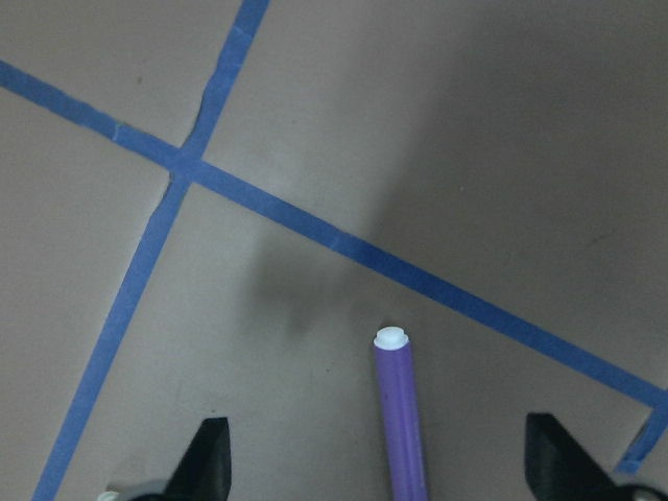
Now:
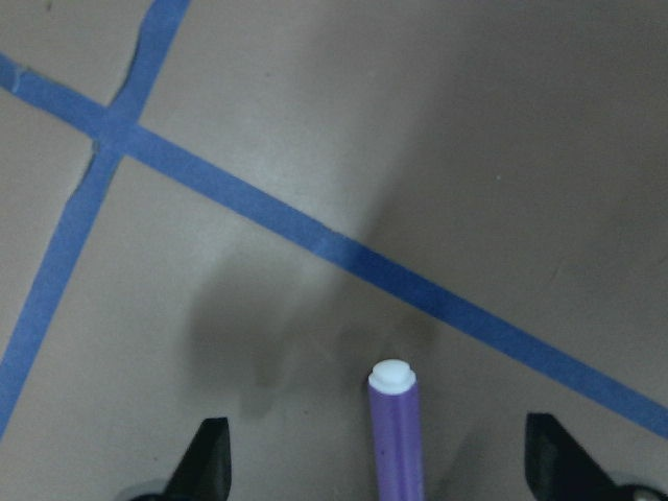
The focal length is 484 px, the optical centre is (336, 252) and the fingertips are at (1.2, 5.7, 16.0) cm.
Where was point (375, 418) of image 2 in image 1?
[380, 370]
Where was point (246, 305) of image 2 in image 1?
[279, 289]
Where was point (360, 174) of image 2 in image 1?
[362, 190]
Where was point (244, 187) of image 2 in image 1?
[278, 202]
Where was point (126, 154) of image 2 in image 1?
[194, 181]
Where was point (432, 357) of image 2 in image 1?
[421, 325]
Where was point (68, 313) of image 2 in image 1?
[150, 299]
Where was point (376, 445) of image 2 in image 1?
[381, 391]
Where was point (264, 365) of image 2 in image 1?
[294, 333]
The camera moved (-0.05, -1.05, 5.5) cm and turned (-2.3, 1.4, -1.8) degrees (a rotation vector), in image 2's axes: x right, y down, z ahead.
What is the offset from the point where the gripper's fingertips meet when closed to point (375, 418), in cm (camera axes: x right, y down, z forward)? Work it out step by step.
Same point in image 1: (380, 370)
Lens distortion: small
With the camera's turn undone = (380, 370) rotated by (2.3, -1.4, 1.8) degrees = (364, 351)
Disparity in y = 351 - 418 = -67 px
Pixels from centre = 351 - 252 = 99 px
Depth = (focal length * move down - pixels from centre * move ahead) / disparity = (484 * (-1.05) - 99 * 5.5) / (-67) = (-508.2 - 544.5) / (-67) = -1052.7 / (-67) = 15.7 cm
Right of the camera = (x - centre x) * depth / focal length = (375 - 336) * 15.7 / 484 = 1.3 cm
Down from the camera = (y - centre y) * depth / focal length = (418 - 252) * 15.7 / 484 = 5.4 cm
Offset = (right, down, depth) - fingertips = (1.3, 5.4, 15.7) - (1.2, 5.7, 16.0) = (0.1, -0.3, -0.3) cm
Is that point where the fingertips would close? yes
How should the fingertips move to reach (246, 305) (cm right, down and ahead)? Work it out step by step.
Same point in image 1: (279, 289)
Lens distortion: small
With the camera's turn undone = (279, 289) rotated by (2.3, -1.4, 1.8) degrees = (266, 268)
Disparity in y = 268 - 305 = -37 px
Pixels from centre = 268 - 252 = 16 px
Depth = (focal length * move down - pixels from centre * move ahead) / disparity = (484 * (-1.05) - 16 * 5.5) / (-37) = (-508.2 - 88) / (-37) = -596.2 / (-37) = 16.1 cm
Right of the camera = (x - centre x) * depth / focal length = (246 - 336) * 16.1 / 484 = -3.0 cm
Down from the camera = (y - centre y) * depth / focal length = (305 - 252) * 16.1 / 484 = 1.8 cm
Offset = (right, down, depth) - fingertips = (-3.0, 1.8, 16.1) - (1.2, 5.7, 16.0) = (-4.2, -3.9, 0.1) cm
Is that point where the fingertips would close? no
